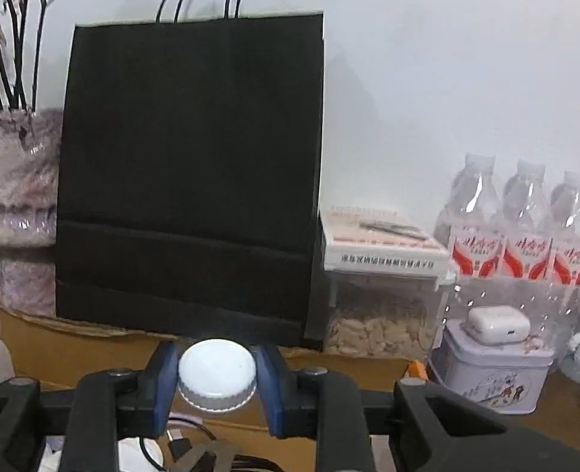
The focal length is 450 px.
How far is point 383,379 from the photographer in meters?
0.264

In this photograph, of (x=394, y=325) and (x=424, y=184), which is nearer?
(x=394, y=325)

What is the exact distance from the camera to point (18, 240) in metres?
0.402

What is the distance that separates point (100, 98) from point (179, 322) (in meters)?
0.225

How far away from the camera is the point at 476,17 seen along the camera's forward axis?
42.3 cm

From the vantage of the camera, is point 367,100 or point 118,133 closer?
point 118,133

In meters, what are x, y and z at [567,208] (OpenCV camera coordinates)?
(0.310, -0.031, 0.430)

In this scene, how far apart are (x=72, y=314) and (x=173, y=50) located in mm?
282

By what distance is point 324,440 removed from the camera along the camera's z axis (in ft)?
0.228

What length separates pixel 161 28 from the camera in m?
0.369

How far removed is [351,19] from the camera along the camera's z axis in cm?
44.0

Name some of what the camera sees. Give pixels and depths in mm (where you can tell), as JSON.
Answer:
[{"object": "tin", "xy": [495, 374], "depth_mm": 360}, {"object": "white capped bottle", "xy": [218, 377]}]

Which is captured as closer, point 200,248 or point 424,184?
point 200,248

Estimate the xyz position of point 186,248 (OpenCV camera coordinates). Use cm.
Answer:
(-9.2, 1.1, 39.5)

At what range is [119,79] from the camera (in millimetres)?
379

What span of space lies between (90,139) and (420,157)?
0.337 meters

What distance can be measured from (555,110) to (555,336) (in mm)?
251

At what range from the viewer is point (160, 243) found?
1.305ft
